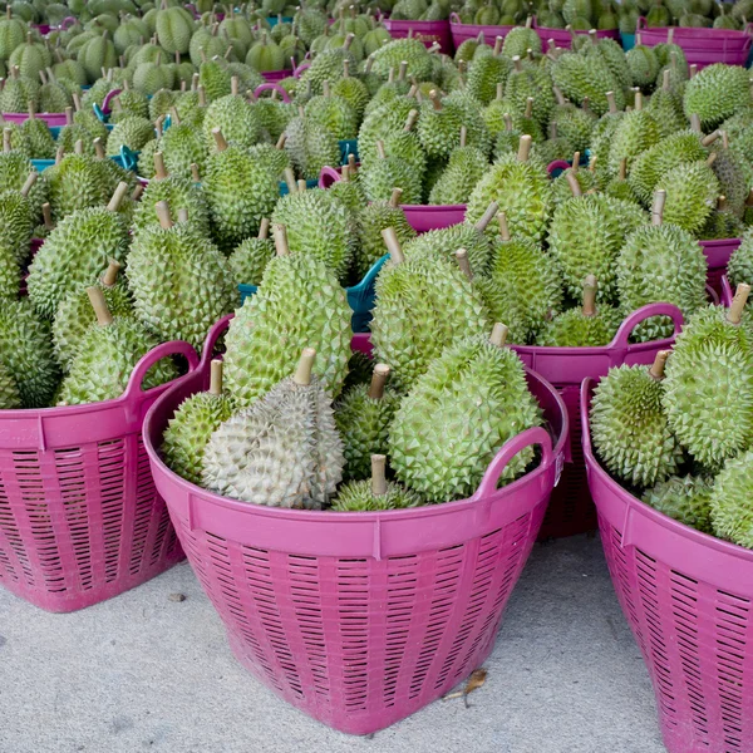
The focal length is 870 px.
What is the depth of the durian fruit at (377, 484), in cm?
204.9
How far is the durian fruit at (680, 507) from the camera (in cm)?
208.2
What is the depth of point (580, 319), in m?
2.799
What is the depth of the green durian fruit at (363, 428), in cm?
227.3
